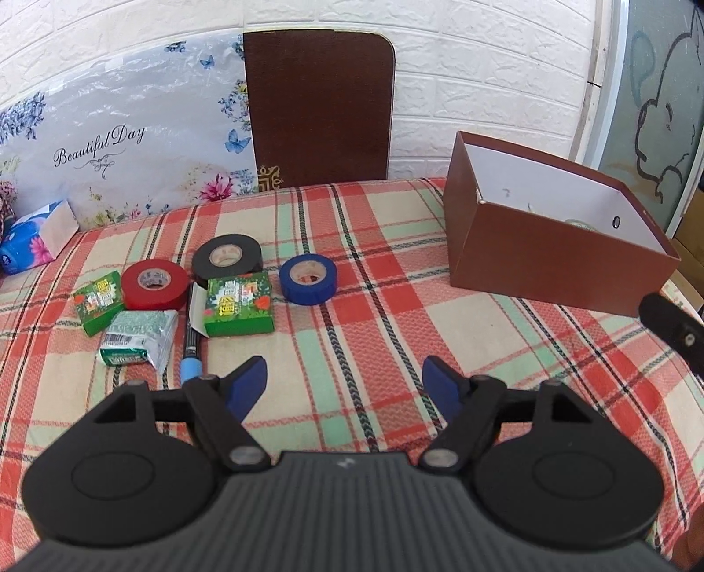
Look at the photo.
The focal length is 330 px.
distance camera the plaid cloth at 379,326
a: 22.5 inches
b: 5.6 inches
c: 11.3 inches
c
distance camera the point at 459,148
a: 26.4 inches
b: 13.4 inches
b
distance camera the blue tape roll at 309,280
a: 8.2 inches
b: 12.1 inches
c: 17.8 inches
b
distance camera the red tape roll at 154,285
a: 17.5 inches
b: 11.1 inches
c: 27.6 inches
d: 43.4 inches
b
distance camera the silver-green packet at 139,338
a: 1.2 inches
b: 4.6 inches
c: 2.3 inches
d: 9.1 inches
d
distance camera the open brown box at 550,260
a: 10.5 inches
b: 18.9 inches
a
Depth estimate for the black tape roll at 228,261, please.
a: 3.6 inches
b: 6.8 inches
c: 12.7 inches
c
What is the distance between the black tape roll at 228,261 and the dark brown board at 319,108, measured point to point?
a: 10.0 inches
b: 2.7 inches
c: 5.2 inches
a
